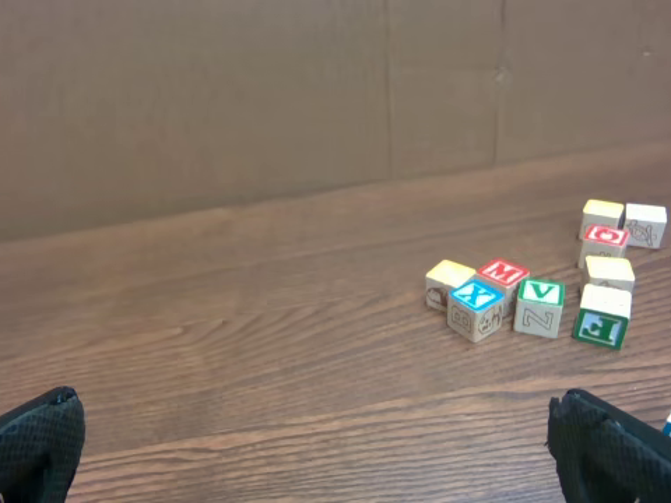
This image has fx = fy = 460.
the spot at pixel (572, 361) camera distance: 31.9 cm
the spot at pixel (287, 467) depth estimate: 26.7 cm
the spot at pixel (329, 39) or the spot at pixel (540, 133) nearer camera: the spot at pixel (329, 39)
